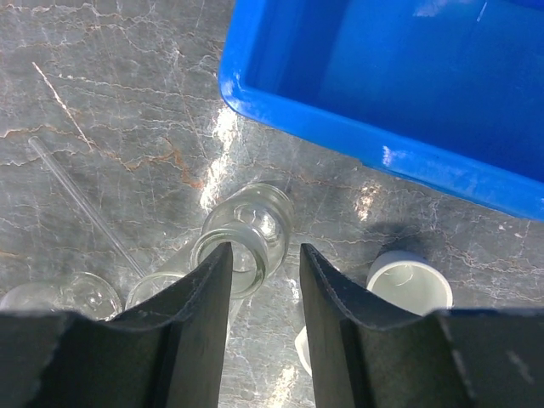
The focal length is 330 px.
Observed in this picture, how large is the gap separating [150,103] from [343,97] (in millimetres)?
123

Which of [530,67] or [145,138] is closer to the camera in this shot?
[530,67]

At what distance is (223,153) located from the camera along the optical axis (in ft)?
0.707

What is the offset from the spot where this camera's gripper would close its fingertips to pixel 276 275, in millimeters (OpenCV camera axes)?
(6, 28, 81)

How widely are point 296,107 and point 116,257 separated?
0.637 ft

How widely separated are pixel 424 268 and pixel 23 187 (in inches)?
11.06

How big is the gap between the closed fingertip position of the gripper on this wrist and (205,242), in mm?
27

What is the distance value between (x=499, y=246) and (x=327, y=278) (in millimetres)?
159

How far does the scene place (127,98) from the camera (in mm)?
217

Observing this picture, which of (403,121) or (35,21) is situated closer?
(403,121)

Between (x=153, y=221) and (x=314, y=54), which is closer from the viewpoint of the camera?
(x=314, y=54)

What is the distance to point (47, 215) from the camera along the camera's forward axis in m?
0.250

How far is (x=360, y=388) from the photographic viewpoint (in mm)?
61

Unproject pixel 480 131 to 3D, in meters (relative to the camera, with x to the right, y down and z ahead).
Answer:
(0.117, -0.041, 0.184)

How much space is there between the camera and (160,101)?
21.4 cm

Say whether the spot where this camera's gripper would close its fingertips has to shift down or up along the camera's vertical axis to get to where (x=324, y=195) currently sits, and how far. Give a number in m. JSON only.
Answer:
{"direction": "up", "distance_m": 0.027}

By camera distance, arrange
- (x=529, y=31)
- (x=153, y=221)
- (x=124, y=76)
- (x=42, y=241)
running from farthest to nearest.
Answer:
1. (x=42, y=241)
2. (x=153, y=221)
3. (x=124, y=76)
4. (x=529, y=31)

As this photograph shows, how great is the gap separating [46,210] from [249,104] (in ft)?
0.687

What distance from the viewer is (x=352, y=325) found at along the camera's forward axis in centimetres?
6.1

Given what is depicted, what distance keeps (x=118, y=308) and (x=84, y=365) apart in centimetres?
25.2

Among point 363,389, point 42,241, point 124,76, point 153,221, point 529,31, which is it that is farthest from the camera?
point 42,241

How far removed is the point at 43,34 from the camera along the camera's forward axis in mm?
216

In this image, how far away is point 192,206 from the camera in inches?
8.99

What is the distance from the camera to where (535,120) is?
17.8 centimetres

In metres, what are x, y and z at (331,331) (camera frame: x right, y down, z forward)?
(0.014, 0.029, 0.075)

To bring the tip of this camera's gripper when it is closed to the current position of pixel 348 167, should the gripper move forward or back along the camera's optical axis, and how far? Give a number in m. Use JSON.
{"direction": "forward", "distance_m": 0.056}

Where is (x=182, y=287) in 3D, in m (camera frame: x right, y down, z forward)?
(-0.025, 0.024, 0.094)
